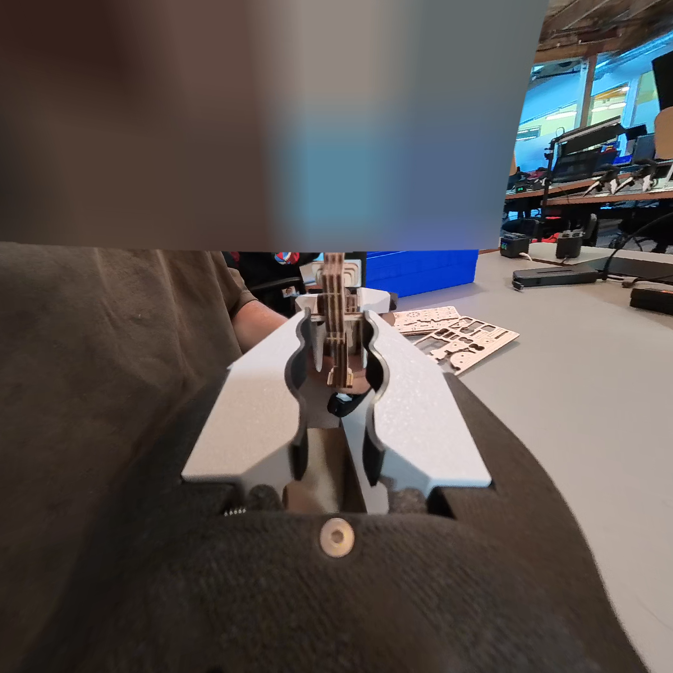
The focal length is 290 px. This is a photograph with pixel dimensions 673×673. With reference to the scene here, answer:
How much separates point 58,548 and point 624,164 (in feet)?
22.580

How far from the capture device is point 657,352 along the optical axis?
1.061 feet

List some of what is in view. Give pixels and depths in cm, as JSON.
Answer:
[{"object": "grey table", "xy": [553, 422], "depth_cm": 26.2}]

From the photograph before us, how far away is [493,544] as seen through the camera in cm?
4.9

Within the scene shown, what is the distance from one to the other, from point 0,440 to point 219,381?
12.7 cm

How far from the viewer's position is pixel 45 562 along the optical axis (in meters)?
0.128

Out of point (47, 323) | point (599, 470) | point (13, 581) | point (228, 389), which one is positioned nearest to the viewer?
point (228, 389)

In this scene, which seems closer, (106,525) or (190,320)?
(106,525)

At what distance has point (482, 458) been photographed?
0.220 feet

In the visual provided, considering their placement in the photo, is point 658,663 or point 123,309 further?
point 123,309

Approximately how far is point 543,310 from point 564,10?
305.79 inches

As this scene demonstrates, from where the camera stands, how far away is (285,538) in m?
0.050

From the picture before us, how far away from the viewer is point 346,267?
148 mm

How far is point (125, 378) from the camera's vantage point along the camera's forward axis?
0.209 m

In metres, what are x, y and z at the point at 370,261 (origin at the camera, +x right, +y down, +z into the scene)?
(0.071, -0.155, 0.599)

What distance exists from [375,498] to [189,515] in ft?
0.659

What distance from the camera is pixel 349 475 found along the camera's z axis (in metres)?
0.253

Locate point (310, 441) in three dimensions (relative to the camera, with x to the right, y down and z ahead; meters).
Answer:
(-0.027, 0.108, 0.301)
